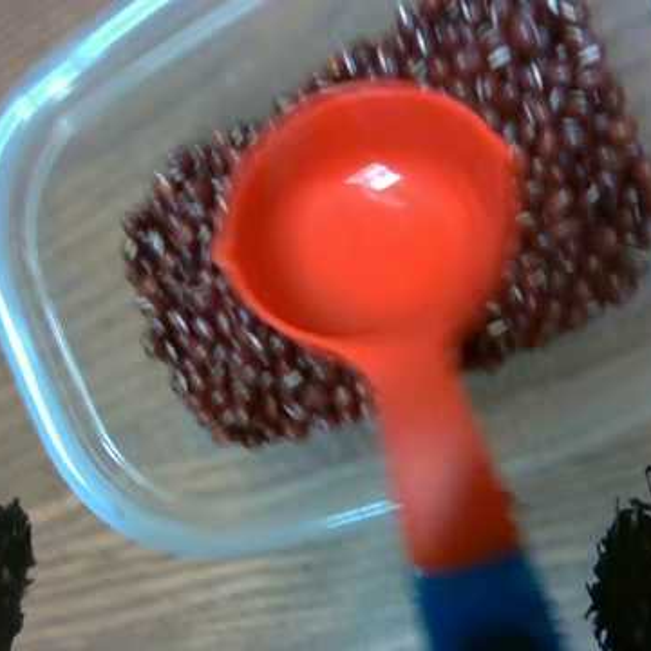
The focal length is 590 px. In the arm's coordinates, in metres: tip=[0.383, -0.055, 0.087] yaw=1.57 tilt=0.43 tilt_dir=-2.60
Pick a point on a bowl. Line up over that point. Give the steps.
Bowl: pixel (176, 69)
Where the gripper would land: (392, 416)
Error right in the image: about -0.075 m
Error up in the image: about 0.114 m
Image right, in the arm's axes = (cos(yaw), sin(yaw)) = (cos(1.57), sin(1.57)) = (0.001, 1.000)
Image up, in the arm's axes = (-sin(yaw), cos(yaw)) = (-1.000, 0.001)
Move = error right * image right + error up * image up = -0.075 * (0.001, 1.000) + 0.114 * (-1.000, 0.001) = (-0.114, -0.075) m
New position = tip + move = (0.383, -0.055) + (-0.114, -0.075) = (0.269, -0.130) m
Distance to move = sqrt((-0.114)^2 + (-0.075)^2) = 0.136 m
Lined up before moving (within 0.02 m)? 0.136 >= 0.02, so no
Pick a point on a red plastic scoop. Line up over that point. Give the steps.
Red plastic scoop: pixel (366, 245)
Where the gripper would land: (392, 416)
Error right in the image: about -0.003 m
Error up in the image: about 0.051 m
Image right, in the arm's axes = (cos(yaw), sin(yaw)) = (cos(1.57), sin(1.57)) = (0.001, 1.000)
Image up, in the arm's axes = (-sin(yaw), cos(yaw)) = (-1.000, 0.001)
Move = error right * image right + error up * image up = -0.003 * (0.001, 1.000) + 0.051 * (-1.000, 0.001) = (-0.051, -0.003) m
New position = tip + move = (0.383, -0.055) + (-0.051, -0.003) = (0.332, -0.058) m
Distance to move = sqrt((-0.051)^2 + (-0.003)^2) = 0.051 m
Lined up before moving (within 0.02 m)? 0.051 >= 0.02, so no
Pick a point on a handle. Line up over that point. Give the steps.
Handle: pixel (462, 532)
Where the gripper would land: (392, 416)
Error right in the image: about 0.023 m
Error up in the image: about -0.002 m
Image right, in the arm's axes = (cos(yaw), sin(yaw)) = (cos(1.57), sin(1.57)) = (0.001, 1.000)
Image up, in the arm's axes = (-sin(yaw), cos(yaw)) = (-1.000, 0.001)
Move = error right * image right + error up * image up = 0.023 * (0.001, 1.000) + (-0.002) * (-1.000, 0.001) = (0.002, 0.023) m
New position = tip + move = (0.383, -0.055) + (0.002, 0.023) = (0.385, -0.032) m
Distance to move = sqrt(0.002^2 + 0.023^2) = 0.023 m
Lined up before moving (within 0.02 m)? 0.023 >= 0.02, so no
